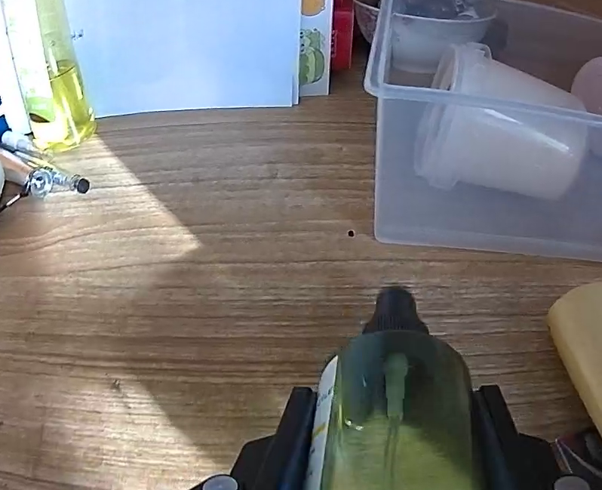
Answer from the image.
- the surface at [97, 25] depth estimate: 252 millimetres
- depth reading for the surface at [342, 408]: 91 millimetres
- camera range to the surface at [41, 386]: 154 millimetres
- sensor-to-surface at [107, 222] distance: 217 millimetres
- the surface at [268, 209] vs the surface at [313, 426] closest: the surface at [313, 426]
